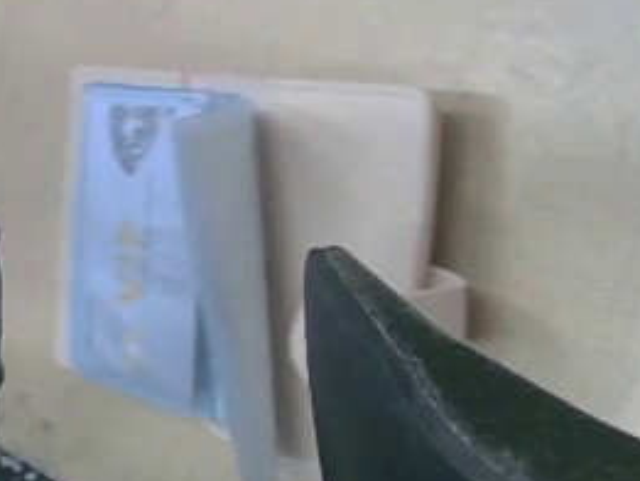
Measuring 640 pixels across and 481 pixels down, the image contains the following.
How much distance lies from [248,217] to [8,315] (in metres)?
0.15

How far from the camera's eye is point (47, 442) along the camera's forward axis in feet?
1.25

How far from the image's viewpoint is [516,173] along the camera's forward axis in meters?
0.25

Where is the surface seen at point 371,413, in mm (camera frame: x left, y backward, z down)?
(-4, -105, 16)

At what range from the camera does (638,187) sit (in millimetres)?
230

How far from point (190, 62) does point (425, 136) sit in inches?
3.58

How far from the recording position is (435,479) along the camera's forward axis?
0.08m

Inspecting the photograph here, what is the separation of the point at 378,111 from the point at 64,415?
0.17 m

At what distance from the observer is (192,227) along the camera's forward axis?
0.30m

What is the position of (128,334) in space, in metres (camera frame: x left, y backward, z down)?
(0.059, -0.326, 0.029)

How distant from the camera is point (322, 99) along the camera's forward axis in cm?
28.3

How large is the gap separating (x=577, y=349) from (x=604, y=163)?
0.04 metres

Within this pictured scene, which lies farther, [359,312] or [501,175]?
[501,175]

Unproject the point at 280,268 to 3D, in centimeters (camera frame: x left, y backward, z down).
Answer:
(1.2, -29.7, 0.7)

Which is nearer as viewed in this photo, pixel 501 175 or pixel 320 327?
pixel 320 327

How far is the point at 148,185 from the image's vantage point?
316mm

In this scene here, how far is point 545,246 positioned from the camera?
245 mm

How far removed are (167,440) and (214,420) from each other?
0.098ft

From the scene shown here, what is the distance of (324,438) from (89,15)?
0.837 feet

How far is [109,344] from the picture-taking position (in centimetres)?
33.3
